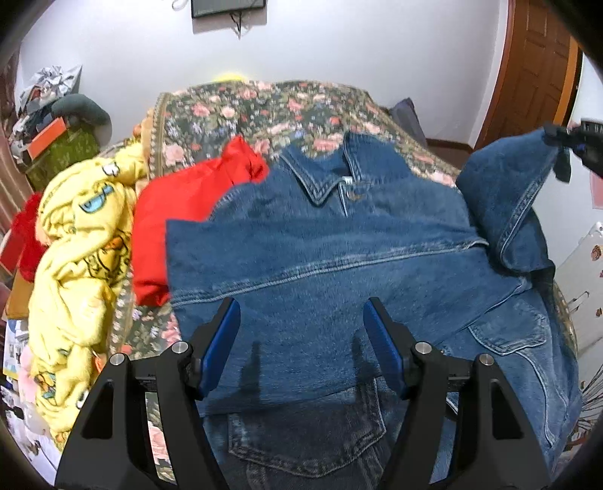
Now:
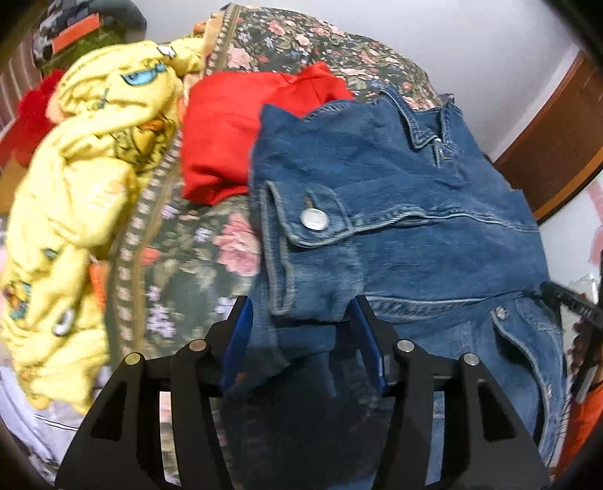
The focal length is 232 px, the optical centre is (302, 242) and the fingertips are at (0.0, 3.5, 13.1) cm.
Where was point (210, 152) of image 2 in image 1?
[148, 266]
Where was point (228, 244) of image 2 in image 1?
[171, 336]
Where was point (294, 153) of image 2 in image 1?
[191, 257]
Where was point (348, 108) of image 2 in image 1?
[239, 194]
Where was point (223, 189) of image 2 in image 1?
[164, 293]
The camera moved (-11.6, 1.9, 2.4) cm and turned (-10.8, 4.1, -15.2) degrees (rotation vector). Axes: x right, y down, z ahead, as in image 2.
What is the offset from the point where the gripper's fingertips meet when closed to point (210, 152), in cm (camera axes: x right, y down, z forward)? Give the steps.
Match in image 1: (148, 266)
Lens distortion: too large to triangulate
Estimated depth ≈ 20.0 cm
Right of the camera ≈ -8.9 cm
Down from the camera ≈ -8.8 cm
Offset = (right, down, depth) - fingertips = (-8.9, -8.8, 20.0) - (0.0, 3.5, 13.1) = (-8.9, -12.3, 6.9) cm
Between the fingers? no
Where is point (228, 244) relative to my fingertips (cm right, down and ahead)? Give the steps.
Match in image 1: (171, 336)
Lens distortion: too large to triangulate
Estimated depth ≈ 18.7 cm
Right of the camera ≈ -6.2 cm
Down from the camera ≈ 0.1 cm
Offset = (right, down, depth) - fingertips = (-6.2, 0.1, 18.7) - (0.0, 3.5, 13.1) = (-6.2, -3.4, 5.6) cm
Between the fingers? no
